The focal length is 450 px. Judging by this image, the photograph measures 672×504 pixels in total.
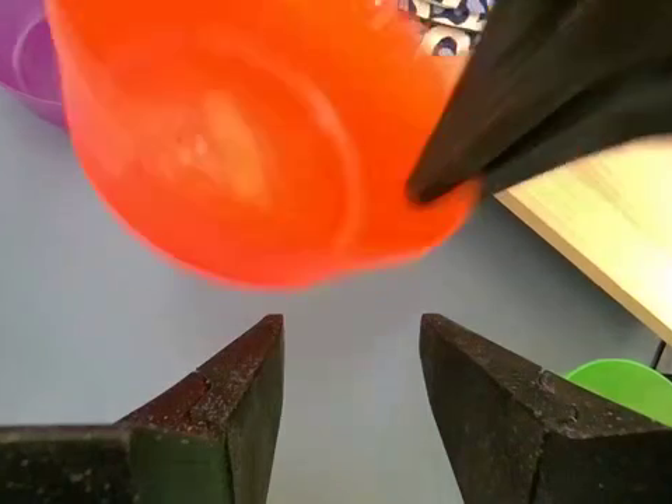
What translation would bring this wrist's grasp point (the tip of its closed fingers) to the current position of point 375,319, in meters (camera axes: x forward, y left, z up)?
(0.168, -0.020, -0.021)

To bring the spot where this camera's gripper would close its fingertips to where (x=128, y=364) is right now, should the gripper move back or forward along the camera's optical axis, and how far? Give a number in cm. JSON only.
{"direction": "forward", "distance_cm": 12.1}

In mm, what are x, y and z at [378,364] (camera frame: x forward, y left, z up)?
(271, -25, -67)

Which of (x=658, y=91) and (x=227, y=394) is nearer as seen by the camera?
(x=227, y=394)

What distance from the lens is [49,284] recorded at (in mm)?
230

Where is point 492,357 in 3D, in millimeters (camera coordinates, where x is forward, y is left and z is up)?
(81, -27, -19)

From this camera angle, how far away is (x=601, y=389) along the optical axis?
274 mm

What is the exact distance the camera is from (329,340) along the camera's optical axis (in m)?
0.266

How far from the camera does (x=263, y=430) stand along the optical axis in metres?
0.079

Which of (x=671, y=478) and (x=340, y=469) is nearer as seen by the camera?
(x=671, y=478)

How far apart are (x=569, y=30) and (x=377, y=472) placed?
0.759 feet

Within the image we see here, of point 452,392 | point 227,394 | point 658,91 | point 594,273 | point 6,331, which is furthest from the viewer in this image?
point 594,273

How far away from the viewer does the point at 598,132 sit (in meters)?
0.122

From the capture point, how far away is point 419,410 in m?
0.271

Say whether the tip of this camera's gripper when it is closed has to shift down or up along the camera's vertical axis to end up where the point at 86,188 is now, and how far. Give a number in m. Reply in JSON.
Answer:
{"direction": "up", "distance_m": 0.057}

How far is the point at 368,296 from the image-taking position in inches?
11.05

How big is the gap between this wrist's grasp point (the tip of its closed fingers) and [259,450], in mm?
40

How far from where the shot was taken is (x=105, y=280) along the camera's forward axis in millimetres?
238

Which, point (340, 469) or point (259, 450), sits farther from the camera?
point (340, 469)

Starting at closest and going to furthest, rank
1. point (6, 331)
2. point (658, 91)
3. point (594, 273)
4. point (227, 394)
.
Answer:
point (227, 394) → point (658, 91) → point (6, 331) → point (594, 273)

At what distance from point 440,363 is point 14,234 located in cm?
23.9

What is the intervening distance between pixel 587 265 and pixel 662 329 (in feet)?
0.186

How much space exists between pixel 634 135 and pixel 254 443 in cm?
12.0

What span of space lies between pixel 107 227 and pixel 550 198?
0.852 feet

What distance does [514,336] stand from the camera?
0.987ft

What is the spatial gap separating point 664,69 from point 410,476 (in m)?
0.230

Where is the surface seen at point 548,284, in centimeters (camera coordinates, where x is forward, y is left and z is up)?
(31.9, -14.6, -2.3)
